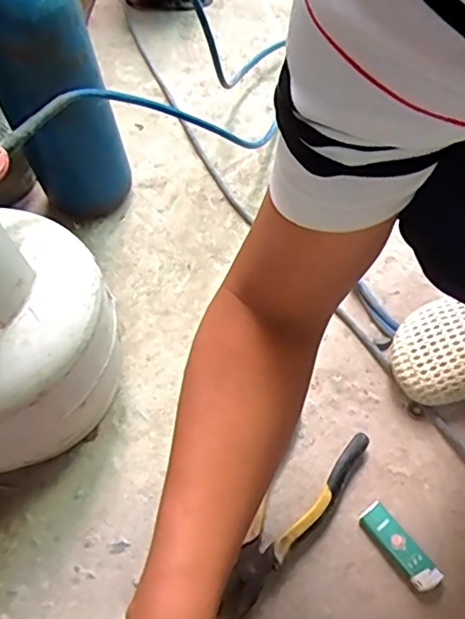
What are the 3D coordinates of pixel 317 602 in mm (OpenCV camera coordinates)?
(72, 247, 471)

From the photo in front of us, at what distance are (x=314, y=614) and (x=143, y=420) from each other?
0.232 meters

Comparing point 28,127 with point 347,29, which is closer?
point 347,29

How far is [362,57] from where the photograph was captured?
196 mm

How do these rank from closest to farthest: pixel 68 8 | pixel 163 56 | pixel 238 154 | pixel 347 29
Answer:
pixel 347 29, pixel 68 8, pixel 238 154, pixel 163 56

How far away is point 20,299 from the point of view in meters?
0.421

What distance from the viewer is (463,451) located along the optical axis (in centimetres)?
52.7

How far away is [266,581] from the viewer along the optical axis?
472 mm

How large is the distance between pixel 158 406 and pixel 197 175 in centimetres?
32.1

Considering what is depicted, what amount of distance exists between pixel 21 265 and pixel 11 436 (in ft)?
0.422

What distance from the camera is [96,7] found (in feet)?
2.985

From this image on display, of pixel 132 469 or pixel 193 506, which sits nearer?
pixel 193 506

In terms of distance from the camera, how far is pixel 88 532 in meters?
0.502

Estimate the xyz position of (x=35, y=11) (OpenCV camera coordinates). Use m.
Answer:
(-0.166, -0.254, 0.489)

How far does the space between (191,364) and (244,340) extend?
4.4 centimetres

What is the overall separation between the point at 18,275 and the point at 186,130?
441 mm

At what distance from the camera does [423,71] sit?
18.4 cm

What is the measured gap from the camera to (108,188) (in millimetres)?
682

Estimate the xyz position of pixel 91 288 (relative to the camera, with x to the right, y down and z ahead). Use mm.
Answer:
(-113, -17, 464)

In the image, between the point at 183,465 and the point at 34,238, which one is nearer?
the point at 183,465

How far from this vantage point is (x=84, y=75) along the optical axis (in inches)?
21.53

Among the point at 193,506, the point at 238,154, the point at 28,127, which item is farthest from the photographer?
the point at 238,154

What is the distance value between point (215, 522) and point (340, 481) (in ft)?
0.694
